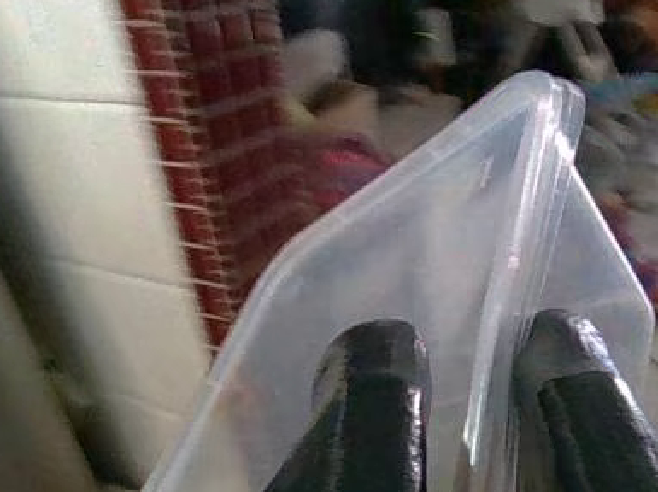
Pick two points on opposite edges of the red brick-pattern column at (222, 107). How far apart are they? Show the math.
Physical size: about 15.5 cm
Edges: (152, 126), (283, 92)
Apparent size = sqrt((283 - 152)^2 + (126 - 92)^2) = 135 px
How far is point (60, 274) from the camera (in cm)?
96.1
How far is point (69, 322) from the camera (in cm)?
98.9
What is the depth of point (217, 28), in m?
0.696
